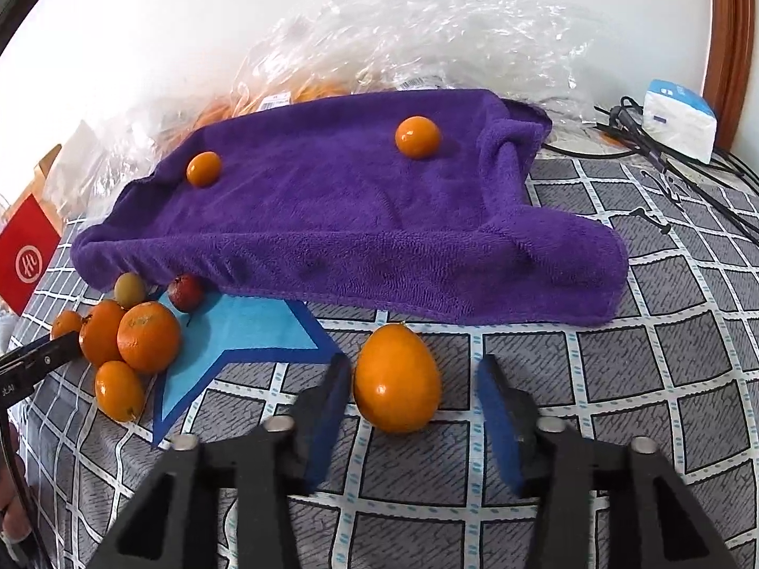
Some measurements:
- the egg-shaped orange fruit aperture needed (centimeters): 3.1
- the egg-shaped orange fruit located at [398, 378] distance from the purple towel located at [344, 216] (centimeters): 11.9
- deeper object, the egg-shaped orange fruit vs the purple towel: purple towel
